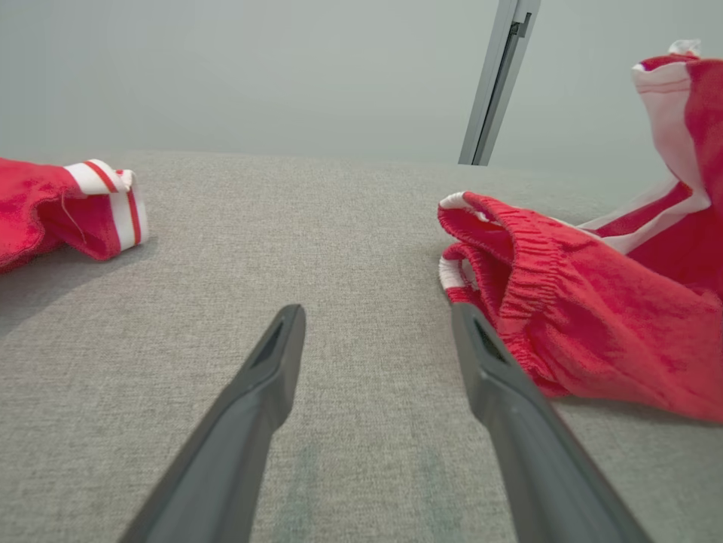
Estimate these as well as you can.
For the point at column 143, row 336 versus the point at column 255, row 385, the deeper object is the point at column 143, row 336.
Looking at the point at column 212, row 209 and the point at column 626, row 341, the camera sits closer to the point at column 626, row 341.
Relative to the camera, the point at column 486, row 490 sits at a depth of 5.3 inches.
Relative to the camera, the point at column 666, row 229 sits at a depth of 7.5 inches.
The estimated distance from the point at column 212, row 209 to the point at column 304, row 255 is 3.5 inches.
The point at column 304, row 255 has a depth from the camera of 9.2 inches.
